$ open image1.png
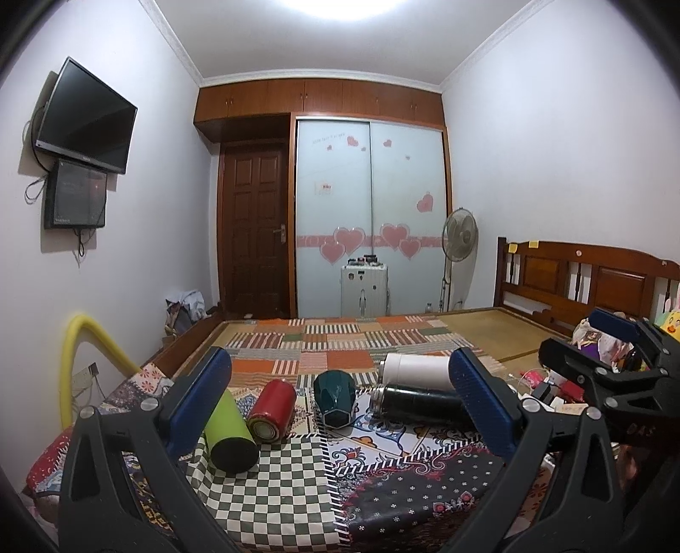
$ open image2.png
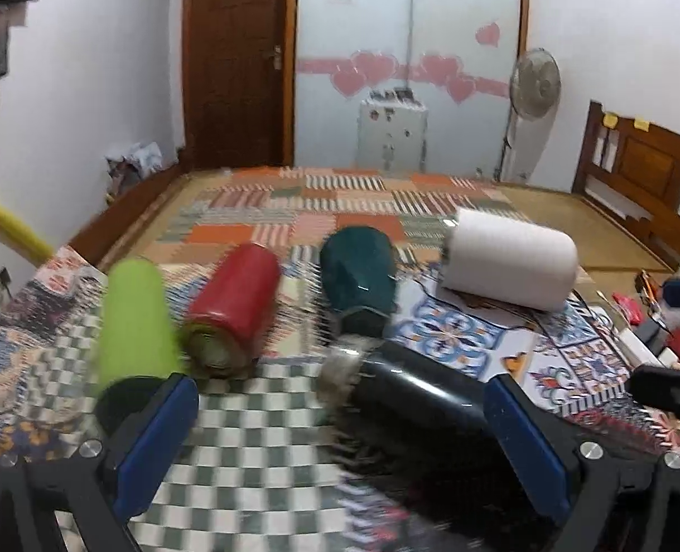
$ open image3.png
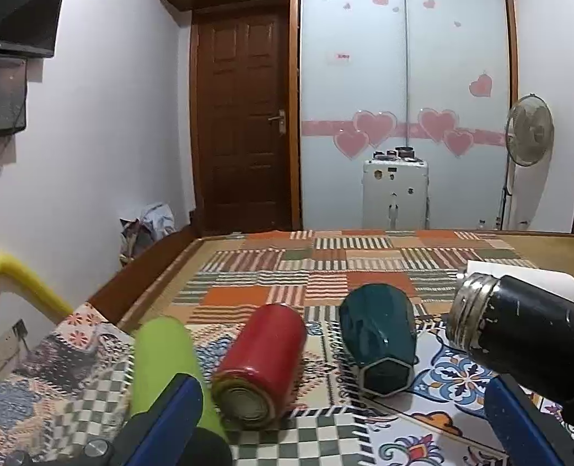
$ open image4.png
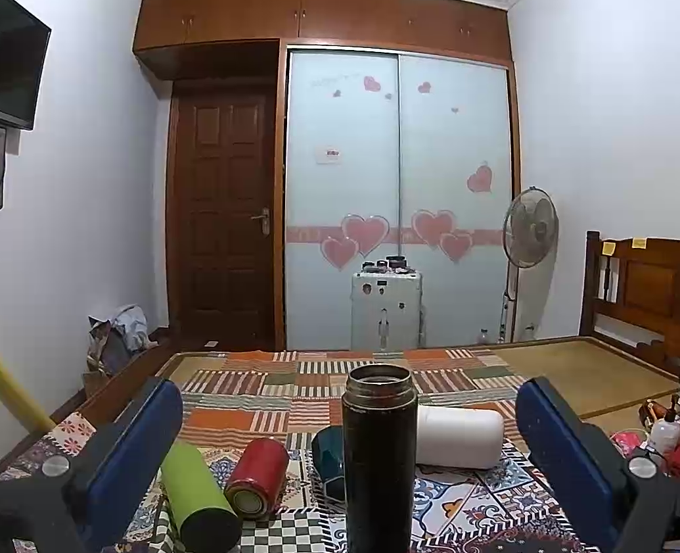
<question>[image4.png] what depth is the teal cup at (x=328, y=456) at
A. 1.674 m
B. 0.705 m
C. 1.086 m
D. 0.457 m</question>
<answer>D</answer>
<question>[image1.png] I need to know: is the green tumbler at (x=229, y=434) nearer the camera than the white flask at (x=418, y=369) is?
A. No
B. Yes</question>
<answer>B</answer>
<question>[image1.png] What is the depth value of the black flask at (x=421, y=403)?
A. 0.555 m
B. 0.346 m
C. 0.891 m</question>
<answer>B</answer>
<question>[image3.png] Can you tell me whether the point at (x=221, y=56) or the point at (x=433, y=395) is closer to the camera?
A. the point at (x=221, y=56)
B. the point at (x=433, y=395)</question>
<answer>B</answer>
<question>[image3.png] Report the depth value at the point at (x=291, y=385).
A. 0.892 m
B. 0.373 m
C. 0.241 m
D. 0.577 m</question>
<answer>C</answer>
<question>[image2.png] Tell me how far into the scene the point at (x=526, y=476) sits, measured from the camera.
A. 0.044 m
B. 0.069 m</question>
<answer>B</answer>
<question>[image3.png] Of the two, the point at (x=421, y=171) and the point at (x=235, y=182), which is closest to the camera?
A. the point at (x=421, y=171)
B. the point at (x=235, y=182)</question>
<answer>A</answer>
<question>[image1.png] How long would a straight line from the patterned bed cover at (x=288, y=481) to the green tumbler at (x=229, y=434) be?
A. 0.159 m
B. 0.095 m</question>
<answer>B</answer>
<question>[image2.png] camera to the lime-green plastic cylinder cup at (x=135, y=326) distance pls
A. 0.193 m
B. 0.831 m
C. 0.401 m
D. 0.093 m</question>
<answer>A</answer>
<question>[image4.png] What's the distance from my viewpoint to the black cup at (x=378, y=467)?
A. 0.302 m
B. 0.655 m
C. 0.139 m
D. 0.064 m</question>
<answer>A</answer>
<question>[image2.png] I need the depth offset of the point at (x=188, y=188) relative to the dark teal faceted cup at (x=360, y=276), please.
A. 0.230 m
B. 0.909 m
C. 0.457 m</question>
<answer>B</answer>
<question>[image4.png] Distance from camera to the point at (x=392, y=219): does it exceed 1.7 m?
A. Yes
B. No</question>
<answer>A</answer>
